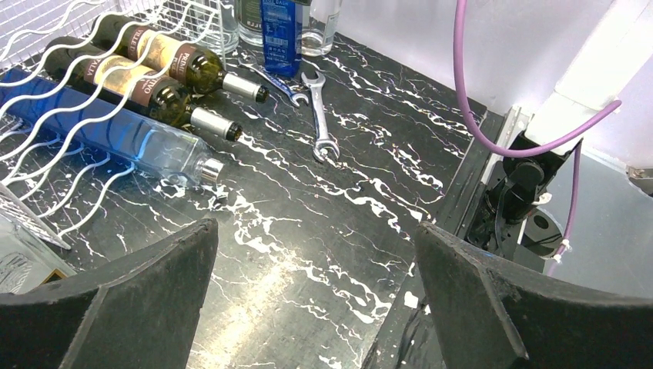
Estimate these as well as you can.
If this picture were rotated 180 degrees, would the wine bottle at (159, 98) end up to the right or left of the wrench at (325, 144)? right
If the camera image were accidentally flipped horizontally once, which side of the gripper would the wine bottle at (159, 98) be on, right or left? right
